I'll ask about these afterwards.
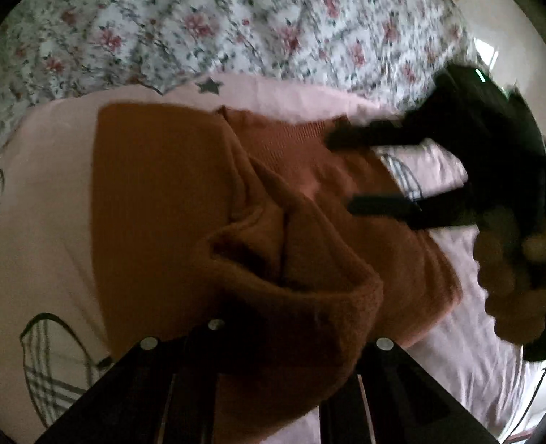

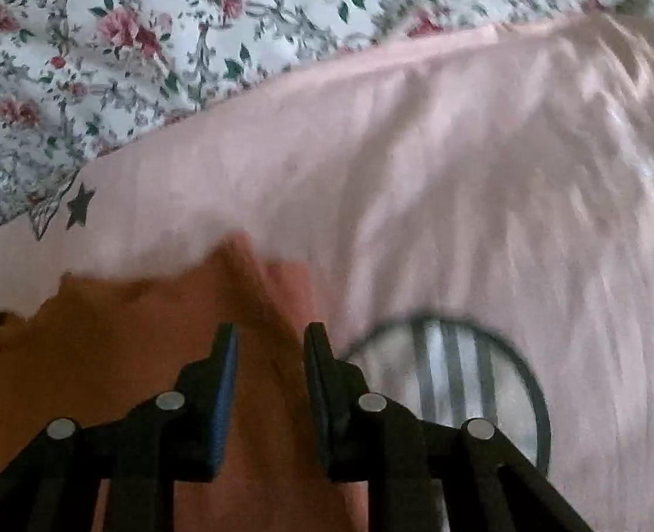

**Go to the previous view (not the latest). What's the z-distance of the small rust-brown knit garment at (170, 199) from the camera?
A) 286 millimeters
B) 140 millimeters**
B) 140 millimeters

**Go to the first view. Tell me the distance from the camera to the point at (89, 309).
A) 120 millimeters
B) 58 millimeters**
A) 120 millimeters

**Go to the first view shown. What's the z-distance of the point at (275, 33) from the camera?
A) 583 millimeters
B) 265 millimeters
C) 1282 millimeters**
B) 265 millimeters

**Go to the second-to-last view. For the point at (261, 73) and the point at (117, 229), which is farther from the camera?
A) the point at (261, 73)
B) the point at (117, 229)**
A) the point at (261, 73)

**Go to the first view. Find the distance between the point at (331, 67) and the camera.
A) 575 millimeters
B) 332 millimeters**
B) 332 millimeters

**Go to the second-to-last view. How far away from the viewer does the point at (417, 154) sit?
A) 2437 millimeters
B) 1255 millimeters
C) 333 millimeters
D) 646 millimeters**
C) 333 millimeters

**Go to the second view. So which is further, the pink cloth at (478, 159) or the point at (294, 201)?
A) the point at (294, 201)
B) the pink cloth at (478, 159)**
A) the point at (294, 201)

